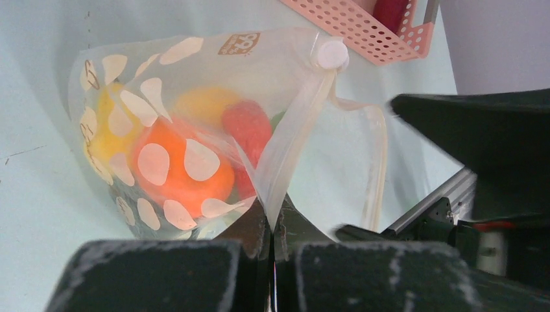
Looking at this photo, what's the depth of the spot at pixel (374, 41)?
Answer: Around 0.399 metres.
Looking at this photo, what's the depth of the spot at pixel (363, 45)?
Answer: Around 0.418 metres.
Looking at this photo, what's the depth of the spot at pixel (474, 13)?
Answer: Around 0.583 metres.
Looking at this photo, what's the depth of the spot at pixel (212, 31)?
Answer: Around 0.334 metres.
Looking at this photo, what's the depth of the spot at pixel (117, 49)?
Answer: Around 0.265 metres.
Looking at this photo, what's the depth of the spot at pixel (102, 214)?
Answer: Around 0.282 metres.
